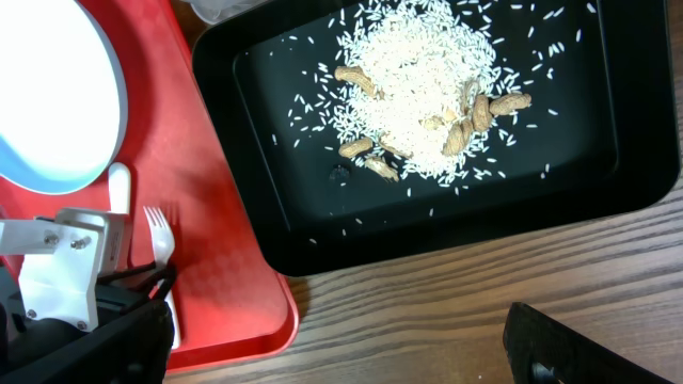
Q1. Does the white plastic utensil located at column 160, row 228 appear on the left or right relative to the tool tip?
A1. Left.

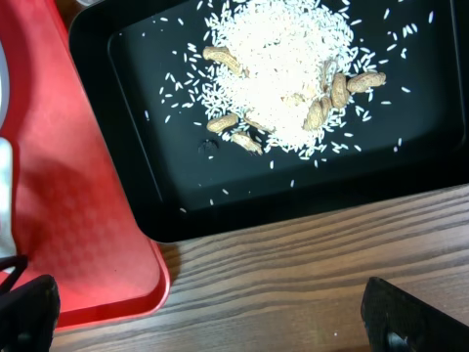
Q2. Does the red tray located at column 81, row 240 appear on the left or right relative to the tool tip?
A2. Left.

